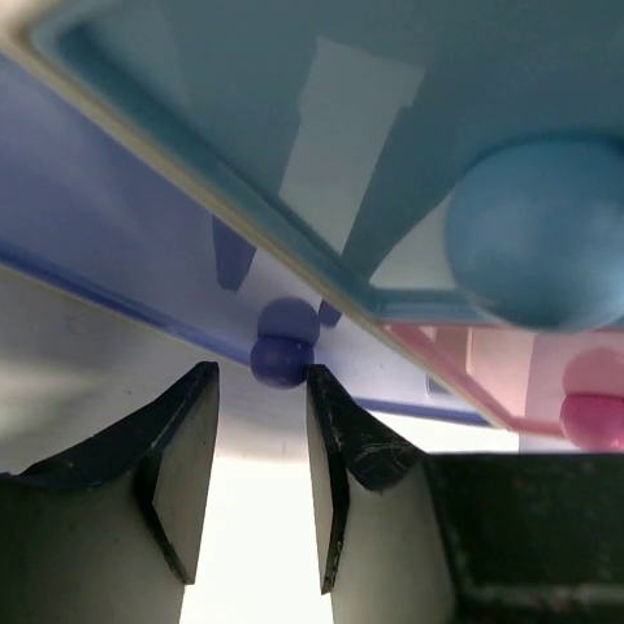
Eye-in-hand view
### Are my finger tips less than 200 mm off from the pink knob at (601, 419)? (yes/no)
yes

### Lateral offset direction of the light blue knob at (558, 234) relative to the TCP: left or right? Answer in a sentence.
It's right for the light blue knob at (558, 234).

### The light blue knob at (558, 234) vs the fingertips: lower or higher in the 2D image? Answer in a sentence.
In the 2D image, the light blue knob at (558, 234) appears higher than the fingertips.

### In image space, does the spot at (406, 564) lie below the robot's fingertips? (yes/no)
Yes.

